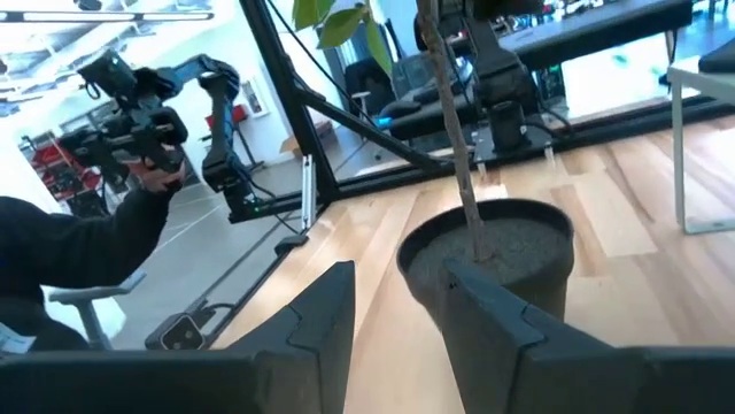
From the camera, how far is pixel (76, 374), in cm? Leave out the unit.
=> 3.4
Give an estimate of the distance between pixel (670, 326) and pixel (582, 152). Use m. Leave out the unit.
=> 0.382
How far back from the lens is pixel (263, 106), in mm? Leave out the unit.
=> 4136
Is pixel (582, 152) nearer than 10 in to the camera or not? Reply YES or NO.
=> NO
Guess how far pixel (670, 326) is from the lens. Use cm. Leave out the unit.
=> 26.3
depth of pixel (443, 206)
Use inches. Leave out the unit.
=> 22.6
